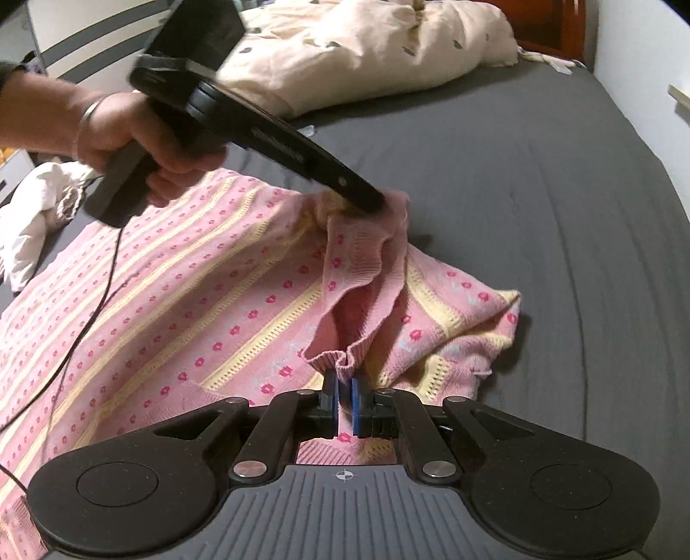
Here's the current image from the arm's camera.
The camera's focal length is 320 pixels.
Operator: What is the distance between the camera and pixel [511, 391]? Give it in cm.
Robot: 16.2 centimetres
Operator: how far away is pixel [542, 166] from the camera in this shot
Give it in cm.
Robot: 30.2 centimetres
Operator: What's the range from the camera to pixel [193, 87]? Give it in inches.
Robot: 5.2 inches
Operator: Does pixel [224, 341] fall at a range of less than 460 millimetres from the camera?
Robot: Yes
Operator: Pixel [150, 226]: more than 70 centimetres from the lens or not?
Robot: No
